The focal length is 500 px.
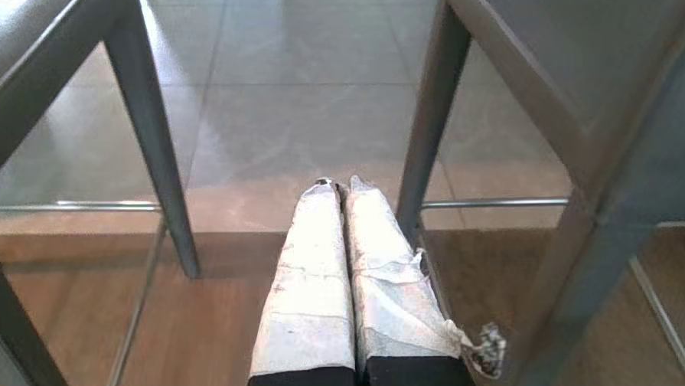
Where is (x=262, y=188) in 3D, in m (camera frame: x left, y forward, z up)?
(0.180, 1.100, 0.008)

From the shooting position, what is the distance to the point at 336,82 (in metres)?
1.463

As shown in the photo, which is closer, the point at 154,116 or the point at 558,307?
the point at 558,307

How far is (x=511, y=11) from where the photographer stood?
469 mm

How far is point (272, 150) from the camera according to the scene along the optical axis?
1.203 meters

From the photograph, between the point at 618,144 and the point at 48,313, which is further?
the point at 48,313

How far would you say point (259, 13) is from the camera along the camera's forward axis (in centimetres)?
178.5

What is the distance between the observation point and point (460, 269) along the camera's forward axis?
966 mm

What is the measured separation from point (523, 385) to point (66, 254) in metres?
0.836

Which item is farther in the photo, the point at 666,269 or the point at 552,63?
the point at 666,269

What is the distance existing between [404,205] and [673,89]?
1.979ft

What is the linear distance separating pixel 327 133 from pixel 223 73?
1.379 ft

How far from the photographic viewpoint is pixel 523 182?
117.4 centimetres

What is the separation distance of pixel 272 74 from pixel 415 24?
1.958ft

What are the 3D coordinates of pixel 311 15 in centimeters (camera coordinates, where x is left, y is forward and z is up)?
(11.5, 179.2, 62.3)

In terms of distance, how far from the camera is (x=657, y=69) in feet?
0.858

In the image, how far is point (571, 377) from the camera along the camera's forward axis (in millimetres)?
816

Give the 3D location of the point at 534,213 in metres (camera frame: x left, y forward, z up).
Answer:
(-0.406, 1.102, -0.046)

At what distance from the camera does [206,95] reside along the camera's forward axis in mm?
1375

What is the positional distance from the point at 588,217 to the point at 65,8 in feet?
1.409

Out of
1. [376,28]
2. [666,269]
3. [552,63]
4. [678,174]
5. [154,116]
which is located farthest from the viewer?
[376,28]

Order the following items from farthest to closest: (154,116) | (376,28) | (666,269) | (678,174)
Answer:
(376,28)
(666,269)
(154,116)
(678,174)

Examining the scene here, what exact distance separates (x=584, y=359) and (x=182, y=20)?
1.574m
